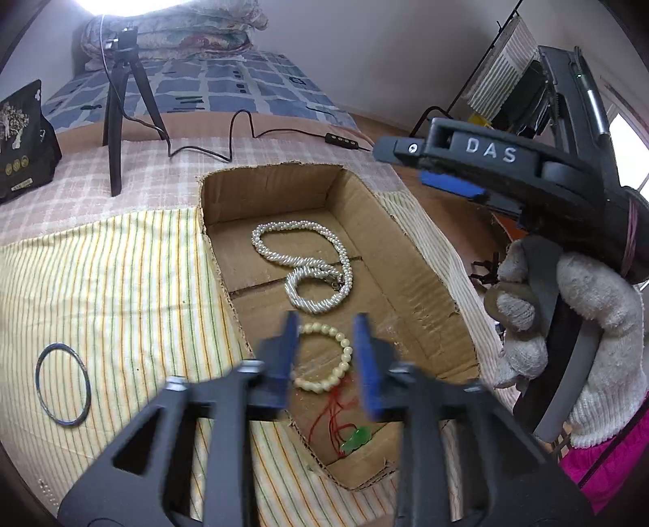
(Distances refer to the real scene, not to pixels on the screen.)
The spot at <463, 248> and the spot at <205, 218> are 116 centimeters apart.
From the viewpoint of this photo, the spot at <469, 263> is 103 centimeters away.
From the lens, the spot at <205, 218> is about 22 centimeters away.
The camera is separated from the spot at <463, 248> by 108 centimeters.
